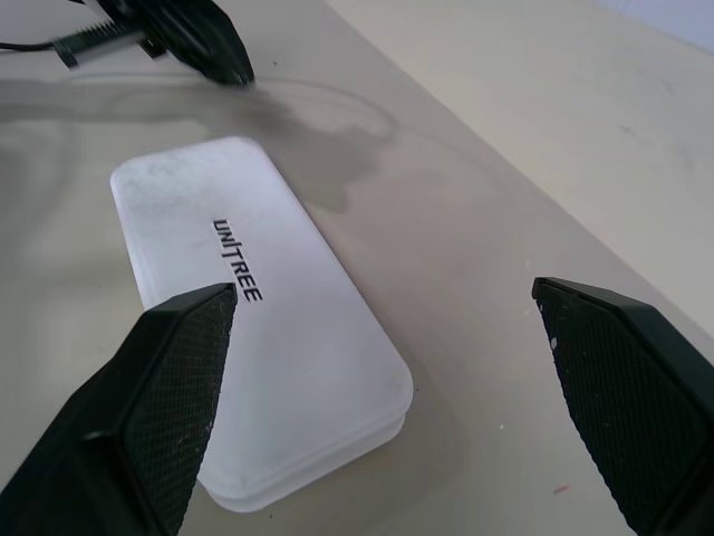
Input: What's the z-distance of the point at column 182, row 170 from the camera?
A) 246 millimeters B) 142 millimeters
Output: A
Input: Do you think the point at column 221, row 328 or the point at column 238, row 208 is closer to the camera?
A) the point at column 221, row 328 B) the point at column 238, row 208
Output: A
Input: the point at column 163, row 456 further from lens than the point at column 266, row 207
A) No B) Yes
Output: A
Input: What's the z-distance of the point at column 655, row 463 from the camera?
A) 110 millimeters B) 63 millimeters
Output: B
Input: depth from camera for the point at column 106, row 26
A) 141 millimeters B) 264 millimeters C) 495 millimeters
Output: B
